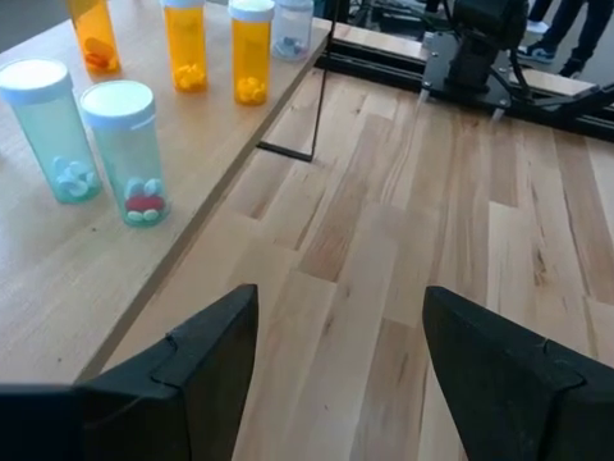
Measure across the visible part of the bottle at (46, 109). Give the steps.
Physical size ≈ 6.4 cm
Edge pixels: (22, 60), (91, 197)
Size in the image = √((91 - 22)² + (197 - 60)²) = 153 px
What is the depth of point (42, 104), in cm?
16.2
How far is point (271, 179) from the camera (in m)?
0.45
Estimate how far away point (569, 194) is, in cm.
48.8
